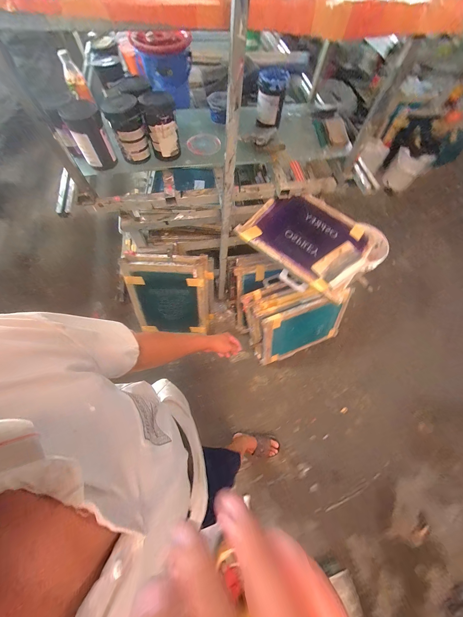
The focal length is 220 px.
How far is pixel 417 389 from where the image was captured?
1.380 m

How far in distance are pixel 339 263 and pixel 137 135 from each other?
85.8 cm

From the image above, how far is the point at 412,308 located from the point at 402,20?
170.1 cm

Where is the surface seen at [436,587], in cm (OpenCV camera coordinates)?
(95.0, 129.2, 100.7)

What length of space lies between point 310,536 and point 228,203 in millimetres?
1598

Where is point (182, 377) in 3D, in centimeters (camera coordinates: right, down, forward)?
(-31.9, 44.8, 140.9)

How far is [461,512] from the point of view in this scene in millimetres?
1142

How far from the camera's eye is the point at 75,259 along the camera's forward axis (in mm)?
1507

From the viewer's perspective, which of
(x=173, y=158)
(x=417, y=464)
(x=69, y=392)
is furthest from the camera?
(x=417, y=464)

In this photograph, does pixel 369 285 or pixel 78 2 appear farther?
pixel 369 285

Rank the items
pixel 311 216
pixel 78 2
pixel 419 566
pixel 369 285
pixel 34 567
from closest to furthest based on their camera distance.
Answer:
pixel 34 567, pixel 78 2, pixel 311 216, pixel 419 566, pixel 369 285

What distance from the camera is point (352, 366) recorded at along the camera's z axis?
1.440m

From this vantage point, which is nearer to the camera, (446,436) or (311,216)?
(311,216)

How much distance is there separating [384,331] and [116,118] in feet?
6.152

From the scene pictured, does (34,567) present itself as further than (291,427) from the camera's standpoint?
No

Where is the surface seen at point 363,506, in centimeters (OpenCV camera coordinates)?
(70.7, 105.9, 116.3)

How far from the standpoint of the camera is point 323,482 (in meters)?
1.185

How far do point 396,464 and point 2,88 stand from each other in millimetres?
3181

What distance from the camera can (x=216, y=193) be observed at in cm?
90.2

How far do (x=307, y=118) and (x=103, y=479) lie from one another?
1.395 meters

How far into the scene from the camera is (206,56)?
1.245m

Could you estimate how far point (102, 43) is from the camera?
3.233ft

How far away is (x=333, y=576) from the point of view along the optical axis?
0.974 m
